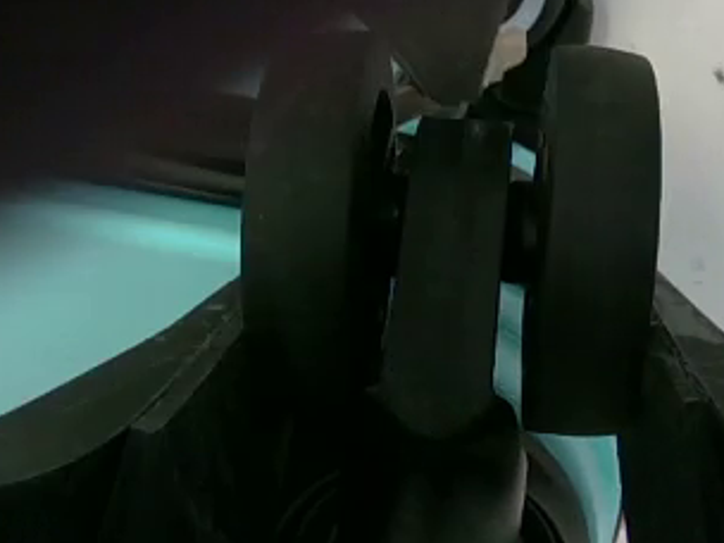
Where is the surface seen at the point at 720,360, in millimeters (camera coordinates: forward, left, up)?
(98, -38, -10)

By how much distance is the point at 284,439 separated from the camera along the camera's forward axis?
137 millimetres

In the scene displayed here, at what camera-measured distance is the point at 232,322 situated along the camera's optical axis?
121mm

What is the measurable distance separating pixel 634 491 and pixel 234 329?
55mm

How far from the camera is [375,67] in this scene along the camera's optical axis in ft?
0.410

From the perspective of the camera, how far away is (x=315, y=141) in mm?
117

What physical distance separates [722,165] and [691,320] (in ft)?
0.724

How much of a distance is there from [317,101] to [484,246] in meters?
0.028

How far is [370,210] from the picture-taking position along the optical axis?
0.122 metres

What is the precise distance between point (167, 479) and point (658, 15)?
9.85 inches

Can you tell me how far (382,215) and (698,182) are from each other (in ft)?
0.735

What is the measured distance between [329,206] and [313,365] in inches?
0.81

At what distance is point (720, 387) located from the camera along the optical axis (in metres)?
0.090

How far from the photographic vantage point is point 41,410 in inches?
3.73

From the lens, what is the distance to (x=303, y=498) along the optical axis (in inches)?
5.46

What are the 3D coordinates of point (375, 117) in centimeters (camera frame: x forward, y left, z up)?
(12.3, -0.1, 2.1)

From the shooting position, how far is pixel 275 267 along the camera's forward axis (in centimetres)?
12.0

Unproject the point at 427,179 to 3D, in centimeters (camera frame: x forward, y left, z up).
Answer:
(12.1, -0.8, 1.2)
